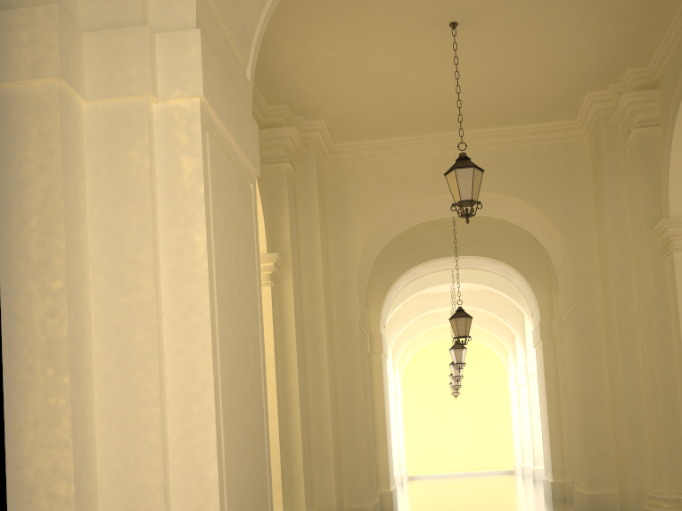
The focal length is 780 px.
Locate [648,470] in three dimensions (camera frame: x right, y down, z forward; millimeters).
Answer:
(4592, 3154, 11121)

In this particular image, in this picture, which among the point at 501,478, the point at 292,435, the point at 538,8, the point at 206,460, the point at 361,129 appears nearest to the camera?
the point at 206,460

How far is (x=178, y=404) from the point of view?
4.69 m

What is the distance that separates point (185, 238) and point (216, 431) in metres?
1.20

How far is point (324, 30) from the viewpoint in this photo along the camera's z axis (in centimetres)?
1043

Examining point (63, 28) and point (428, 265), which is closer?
point (63, 28)

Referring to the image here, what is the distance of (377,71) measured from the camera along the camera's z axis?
11.5 m

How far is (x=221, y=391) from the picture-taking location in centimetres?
483

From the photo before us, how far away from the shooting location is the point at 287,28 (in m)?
10.4

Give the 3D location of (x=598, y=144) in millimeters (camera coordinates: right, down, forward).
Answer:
(4070, -1721, 12691)

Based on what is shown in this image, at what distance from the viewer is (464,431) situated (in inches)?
1507

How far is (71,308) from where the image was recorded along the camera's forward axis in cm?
455

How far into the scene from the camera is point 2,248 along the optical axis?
4635 millimetres

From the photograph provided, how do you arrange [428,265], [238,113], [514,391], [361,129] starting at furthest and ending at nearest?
1. [514,391]
2. [428,265]
3. [361,129]
4. [238,113]

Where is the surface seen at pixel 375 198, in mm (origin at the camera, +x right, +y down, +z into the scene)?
(600, -953, 13766)

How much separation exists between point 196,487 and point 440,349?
3557 centimetres

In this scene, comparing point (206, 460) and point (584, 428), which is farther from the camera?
point (584, 428)

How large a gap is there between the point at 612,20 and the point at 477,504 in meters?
10.6

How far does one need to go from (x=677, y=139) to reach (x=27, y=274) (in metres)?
8.85

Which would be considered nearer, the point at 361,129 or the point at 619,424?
the point at 619,424

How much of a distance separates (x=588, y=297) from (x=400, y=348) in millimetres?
17982

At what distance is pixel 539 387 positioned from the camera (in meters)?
18.0

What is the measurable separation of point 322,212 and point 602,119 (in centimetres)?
461
